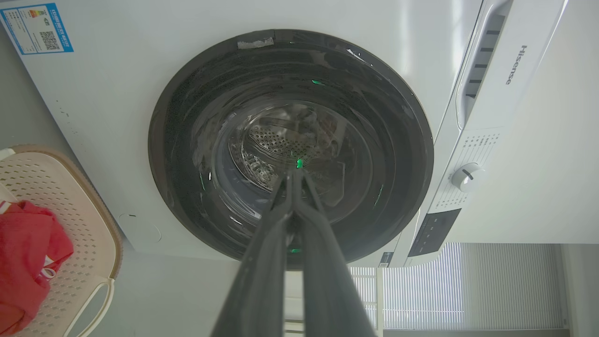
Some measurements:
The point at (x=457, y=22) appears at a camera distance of 29.9 cm.
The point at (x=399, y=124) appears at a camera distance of 36.2 cm.
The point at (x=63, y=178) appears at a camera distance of 36.7 cm.
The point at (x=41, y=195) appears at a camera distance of 38.1 cm.
